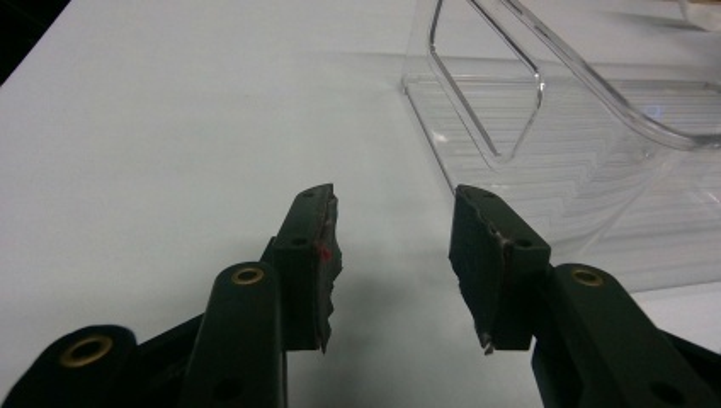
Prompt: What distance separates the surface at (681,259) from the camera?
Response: 16 centimeters

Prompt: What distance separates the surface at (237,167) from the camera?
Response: 17 centimeters

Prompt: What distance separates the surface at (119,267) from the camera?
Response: 13 centimeters

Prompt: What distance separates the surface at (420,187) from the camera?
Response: 17 centimeters

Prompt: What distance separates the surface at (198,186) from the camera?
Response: 16 centimeters

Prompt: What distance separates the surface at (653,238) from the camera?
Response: 16 centimeters

